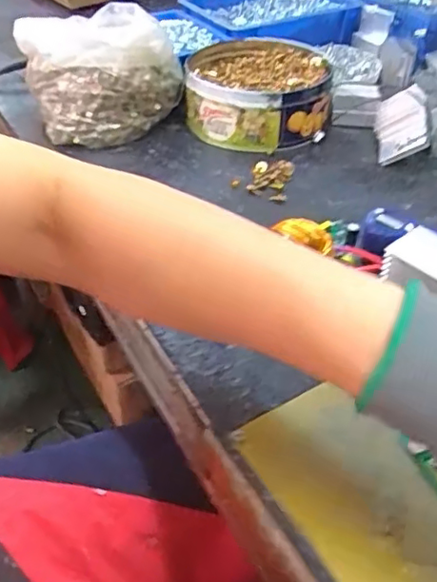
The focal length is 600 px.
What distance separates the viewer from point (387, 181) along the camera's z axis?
21.16 inches

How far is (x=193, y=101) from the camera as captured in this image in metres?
0.584

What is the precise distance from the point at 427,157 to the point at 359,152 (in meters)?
0.062

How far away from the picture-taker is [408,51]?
630mm

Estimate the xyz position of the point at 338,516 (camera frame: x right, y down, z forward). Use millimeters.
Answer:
(59, 111, 303)

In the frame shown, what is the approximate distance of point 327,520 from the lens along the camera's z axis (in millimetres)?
302

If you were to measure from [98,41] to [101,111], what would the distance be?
65mm

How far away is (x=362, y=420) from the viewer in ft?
1.118

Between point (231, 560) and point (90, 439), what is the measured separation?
0.147 m

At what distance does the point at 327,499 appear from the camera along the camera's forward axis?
309 millimetres

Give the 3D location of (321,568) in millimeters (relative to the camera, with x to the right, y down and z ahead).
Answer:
(48, 129, 289)

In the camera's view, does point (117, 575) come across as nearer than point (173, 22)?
Yes

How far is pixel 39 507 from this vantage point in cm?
44.4

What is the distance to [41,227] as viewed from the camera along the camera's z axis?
31.3cm

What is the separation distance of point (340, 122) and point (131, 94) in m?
0.217

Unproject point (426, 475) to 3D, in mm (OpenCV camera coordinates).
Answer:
(106, 94, 315)

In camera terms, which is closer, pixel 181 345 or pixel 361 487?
pixel 361 487

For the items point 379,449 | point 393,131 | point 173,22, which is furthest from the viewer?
point 173,22

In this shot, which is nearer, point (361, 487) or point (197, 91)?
point (361, 487)

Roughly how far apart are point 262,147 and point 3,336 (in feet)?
2.943

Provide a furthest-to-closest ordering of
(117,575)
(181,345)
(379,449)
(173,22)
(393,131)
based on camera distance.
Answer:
(173,22) → (393,131) → (117,575) → (181,345) → (379,449)

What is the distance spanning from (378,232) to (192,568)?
11.11 inches

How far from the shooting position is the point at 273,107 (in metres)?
0.546
